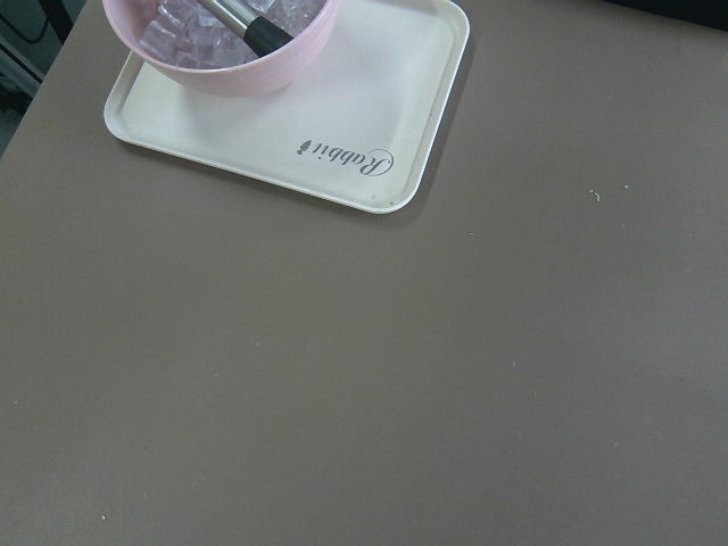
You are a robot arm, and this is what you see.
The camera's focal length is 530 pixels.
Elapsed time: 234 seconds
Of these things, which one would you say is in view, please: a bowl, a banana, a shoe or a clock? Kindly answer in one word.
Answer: Bowl
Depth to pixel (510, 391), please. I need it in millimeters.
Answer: 417
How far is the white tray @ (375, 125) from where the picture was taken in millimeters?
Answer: 479
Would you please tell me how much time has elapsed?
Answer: The elapsed time is 234 seconds.
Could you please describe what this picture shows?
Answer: A pink bowl of clear, ice-like cubes with a metal and black handled object in it sits on a pale tray on a brownish-grey table.
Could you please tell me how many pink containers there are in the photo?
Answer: There is one pink container.
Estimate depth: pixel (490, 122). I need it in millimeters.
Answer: 475
